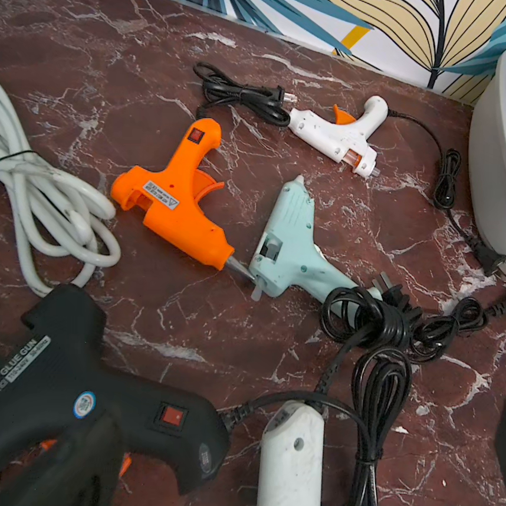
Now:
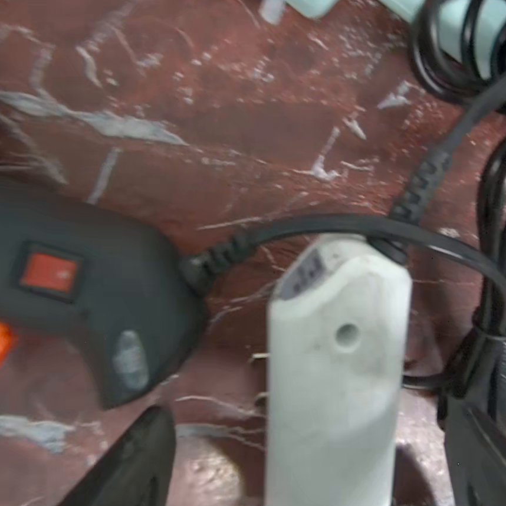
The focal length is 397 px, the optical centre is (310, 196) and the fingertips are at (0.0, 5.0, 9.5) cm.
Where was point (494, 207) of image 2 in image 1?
[358, 390]
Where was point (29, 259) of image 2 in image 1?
[164, 409]
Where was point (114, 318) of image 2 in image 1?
[197, 438]
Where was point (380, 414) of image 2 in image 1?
[313, 488]
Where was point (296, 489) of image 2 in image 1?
out of view
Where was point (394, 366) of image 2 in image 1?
[318, 463]
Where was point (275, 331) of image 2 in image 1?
[265, 447]
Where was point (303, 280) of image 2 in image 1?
[278, 421]
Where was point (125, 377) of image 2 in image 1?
[202, 467]
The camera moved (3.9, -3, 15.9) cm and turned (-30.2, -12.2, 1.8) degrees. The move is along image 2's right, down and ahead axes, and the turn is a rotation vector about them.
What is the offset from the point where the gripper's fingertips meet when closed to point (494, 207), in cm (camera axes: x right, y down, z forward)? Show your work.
In image 1: (358, 390)
Lens distortion: small, but non-square pixels can throw off triangulation
Depth by eye ≈ 11.1 cm
Right of the camera = (x - centre x) * depth / focal length = (494 - 310) * 11.1 / 397 = 5.1 cm
Down from the camera = (y - centre y) * depth / focal length = (207 - 196) * 11.1 / 397 = 0.3 cm
From the fingertips = (right, down, depth) - fingertips = (5.1, 0.3, 11.1) - (0.0, 5.0, 9.5) = (5.1, -4.7, 1.6) cm
Between the fingers? no
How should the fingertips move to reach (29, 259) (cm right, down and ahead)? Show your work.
In image 1: (164, 409)
Lens distortion: small
With the camera's turn undone = (164, 409) rotated by (30.2, 12.2, -1.8) degrees = (270, 180)
Parallax in x = 270 - 29 = 241 px
Pixels from centre = 270 - 310 = -40 px
Depth = (focal length * move right - pixels from centre * move ahead) / parallax = (397 * 3.9 - (-40) * 15.9) / 241 = (1548.3 - (-636)) / 241 = 2184.3 / 241 = 9.1 cm
Right of the camera = (x - centre x) * depth / focal length = (29 - 310) * 9.1 / 397 = -6.4 cm
Down from the camera = (y - centre y) * depth / focal length = (259 - 196) * 9.1 / 397 = 1.4 cm
From the fingertips = (right, down, depth) - fingertips = (-6.4, 1.4, 9.1) - (0.0, 5.0, 9.5) = (-6.4, -3.6, -0.4) cm
Between the fingers? no
